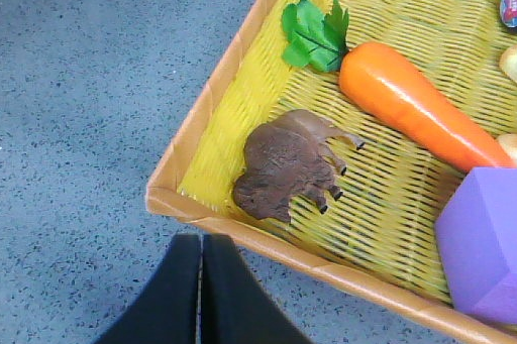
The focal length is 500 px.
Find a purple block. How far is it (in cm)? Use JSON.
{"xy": [481, 226], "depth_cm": 24.0}
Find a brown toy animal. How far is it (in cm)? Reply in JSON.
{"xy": [288, 152], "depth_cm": 28.4}
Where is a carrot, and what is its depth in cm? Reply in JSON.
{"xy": [380, 80], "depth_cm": 32.4}
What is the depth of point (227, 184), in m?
0.285
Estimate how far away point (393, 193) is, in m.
0.308
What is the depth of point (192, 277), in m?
0.087
